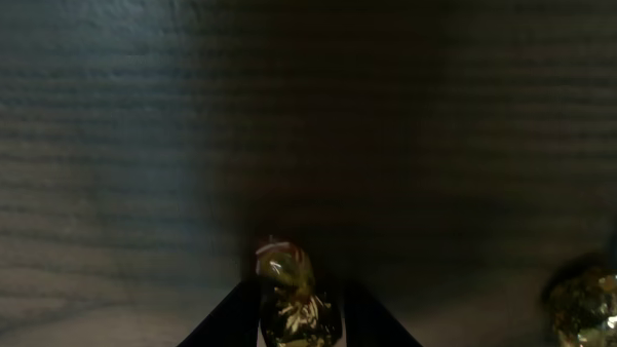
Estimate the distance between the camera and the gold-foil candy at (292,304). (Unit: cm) about 7.7 cm
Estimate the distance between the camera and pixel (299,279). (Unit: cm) about 7.8 cm
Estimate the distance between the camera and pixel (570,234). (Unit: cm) about 8.7 cm
